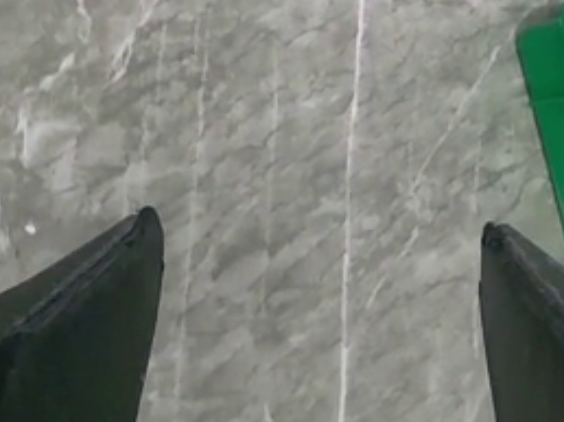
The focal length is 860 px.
Quick check: how far is the surface at (x=333, y=372) from the surface at (x=259, y=81) in cm? Roughly is fine. Just the number. 14
How far from the camera would you say the surface at (x=171, y=182) is in cm? Roughly is fine. Just the number. 36
The surface at (x=259, y=81) is how far from the camera in cm? Roughly is fine. Just the number. 38
From the camera, how far is the surface at (x=259, y=7) in cm? Roughly is fine. Just the number. 37
Checking: how far is the surface at (x=175, y=95) from my camera right now in cm? Roughly is fine. Just the number. 36
How far back from the lens is the surface at (x=173, y=357) in cm? Roughly is fine. Just the number. 36
In this picture, how far from the camera is the surface at (x=333, y=372) in cm? Roughly is fine. Just the number. 40
Quick sanity check: the surface at (x=235, y=344) more than 20 centimeters out from the camera? yes
